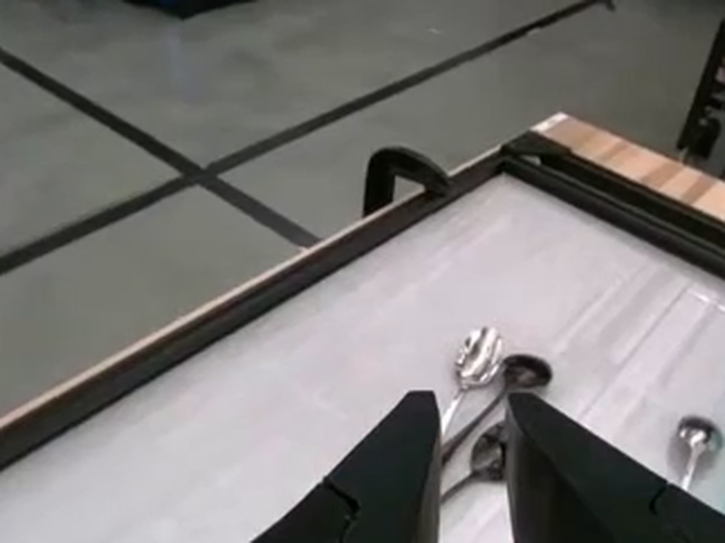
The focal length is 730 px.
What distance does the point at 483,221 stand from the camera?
2.423ft

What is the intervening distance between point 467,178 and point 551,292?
7.14 inches

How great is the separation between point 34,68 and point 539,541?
10.470ft

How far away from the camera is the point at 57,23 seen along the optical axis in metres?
3.247

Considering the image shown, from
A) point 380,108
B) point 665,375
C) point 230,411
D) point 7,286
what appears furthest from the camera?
point 380,108

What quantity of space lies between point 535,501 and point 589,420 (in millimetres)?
486

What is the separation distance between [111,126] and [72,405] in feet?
7.387

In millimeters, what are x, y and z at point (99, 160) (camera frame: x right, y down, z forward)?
(-842, -356, 2407)

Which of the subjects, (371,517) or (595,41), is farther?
(595,41)

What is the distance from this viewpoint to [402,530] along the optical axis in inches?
2.54

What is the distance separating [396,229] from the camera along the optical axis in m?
0.713

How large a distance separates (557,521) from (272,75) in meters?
3.006

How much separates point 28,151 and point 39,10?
1252mm

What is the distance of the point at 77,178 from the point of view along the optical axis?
2320mm

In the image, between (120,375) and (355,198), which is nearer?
(120,375)

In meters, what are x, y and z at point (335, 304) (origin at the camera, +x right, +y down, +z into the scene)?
(-0.022, 0.028, 0.626)

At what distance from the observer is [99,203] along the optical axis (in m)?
2.215

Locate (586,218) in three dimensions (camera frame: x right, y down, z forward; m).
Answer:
(0.236, -0.055, 0.754)

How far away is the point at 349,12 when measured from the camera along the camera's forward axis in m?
3.535

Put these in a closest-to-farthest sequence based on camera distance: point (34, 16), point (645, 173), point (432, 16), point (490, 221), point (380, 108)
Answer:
point (490, 221) < point (645, 173) < point (380, 108) < point (34, 16) < point (432, 16)

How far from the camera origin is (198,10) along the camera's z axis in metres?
3.401

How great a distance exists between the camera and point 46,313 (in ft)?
6.054

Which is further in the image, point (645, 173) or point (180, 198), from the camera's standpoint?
point (180, 198)
